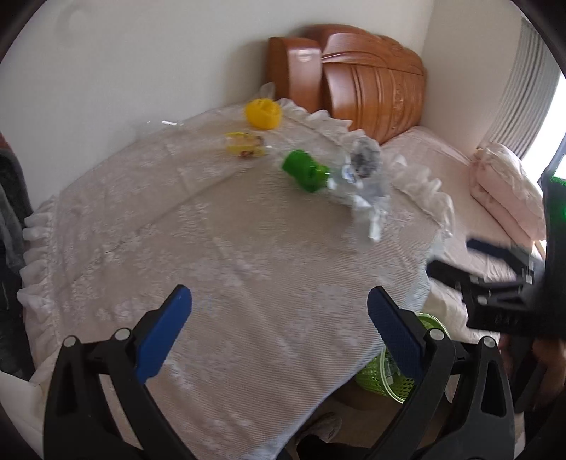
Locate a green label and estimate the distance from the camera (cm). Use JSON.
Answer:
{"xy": [311, 172], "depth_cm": 28.8}

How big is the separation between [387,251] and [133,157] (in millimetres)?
488

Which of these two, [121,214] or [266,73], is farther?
[266,73]

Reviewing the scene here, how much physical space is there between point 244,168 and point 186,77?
1.036ft

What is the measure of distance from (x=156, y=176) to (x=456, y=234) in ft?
3.437

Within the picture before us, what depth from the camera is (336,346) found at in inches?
7.59

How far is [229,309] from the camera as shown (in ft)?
0.690

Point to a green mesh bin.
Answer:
(393,368)

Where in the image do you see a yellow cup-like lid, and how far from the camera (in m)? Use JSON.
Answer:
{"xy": [264, 112], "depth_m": 0.381}

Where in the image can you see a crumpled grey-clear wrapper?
(364, 156)

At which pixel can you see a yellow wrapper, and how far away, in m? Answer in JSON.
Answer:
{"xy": [244, 144], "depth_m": 0.331}

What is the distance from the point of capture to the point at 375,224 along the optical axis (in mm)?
253

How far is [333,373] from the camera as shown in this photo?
176mm

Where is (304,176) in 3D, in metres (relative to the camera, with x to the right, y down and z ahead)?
(0.034, -0.073, 0.286)

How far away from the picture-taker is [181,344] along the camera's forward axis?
7.18 inches

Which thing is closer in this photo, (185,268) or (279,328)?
(279,328)

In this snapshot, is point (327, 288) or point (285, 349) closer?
point (285, 349)

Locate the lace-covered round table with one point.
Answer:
[230,255]

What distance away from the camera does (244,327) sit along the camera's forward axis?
7.89 inches

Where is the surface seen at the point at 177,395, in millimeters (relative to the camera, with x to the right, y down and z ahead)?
(-99, 159, 149)

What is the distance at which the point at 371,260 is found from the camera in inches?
10.00

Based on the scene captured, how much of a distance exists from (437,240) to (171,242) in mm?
392

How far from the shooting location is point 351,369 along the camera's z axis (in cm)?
17.9
